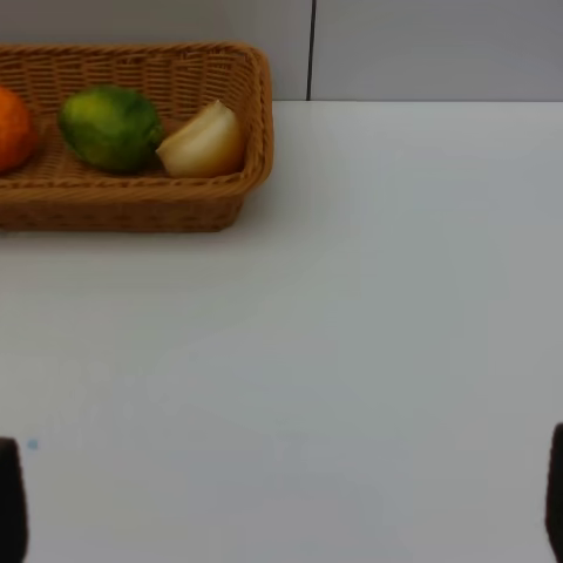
How much further along its pointing direction must the tool tip go to reach the level of the orange-tan basket located at (55, 194)? Report lengths in cm. Don't use digits. Thirty-seven centimetres.
From the wrist camera, does the orange-tan basket located at (55, 194) show up left or right of the gripper? Left.
